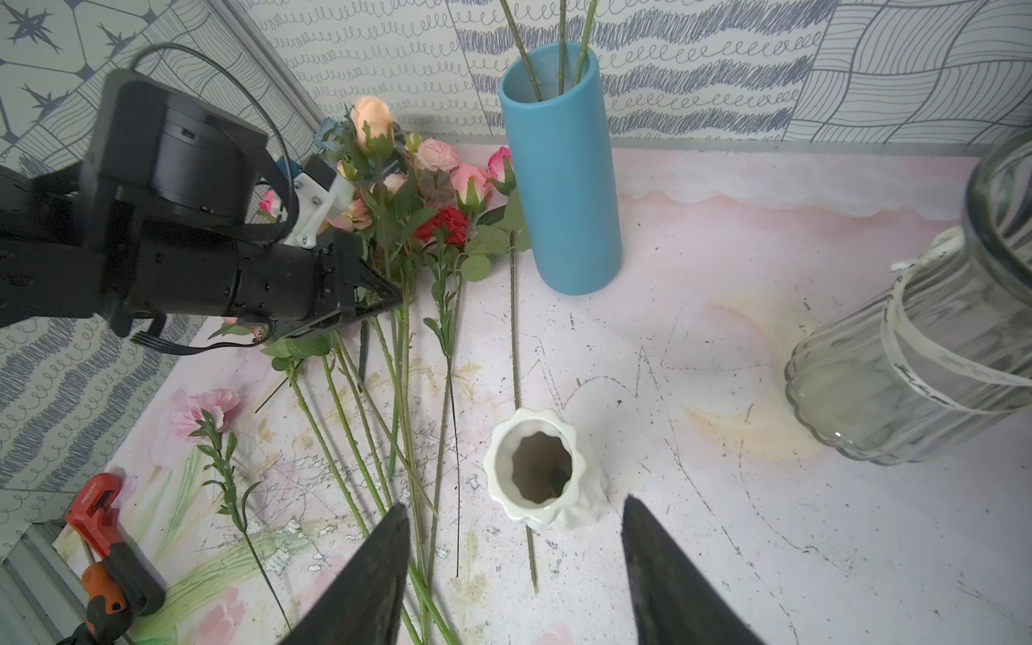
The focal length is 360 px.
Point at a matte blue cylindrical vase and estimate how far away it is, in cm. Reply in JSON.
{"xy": [557, 130], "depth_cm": 25.1}
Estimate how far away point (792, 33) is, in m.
0.361
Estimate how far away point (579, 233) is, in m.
0.330
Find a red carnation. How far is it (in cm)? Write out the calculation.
Position in the image: (449, 218)
Opposite edges: (424, 223), (467, 226)
Size in the image = sqrt((467 - 424)^2 + (226 - 223)^2) = 43 px
True size: about 5.5 cm
Distance from the camera = focal length * true size / size in the image = 360 * 5.5 / 43 = 46.0 cm
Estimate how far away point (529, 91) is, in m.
0.282
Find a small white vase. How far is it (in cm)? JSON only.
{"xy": [575, 509], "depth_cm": 18.2}
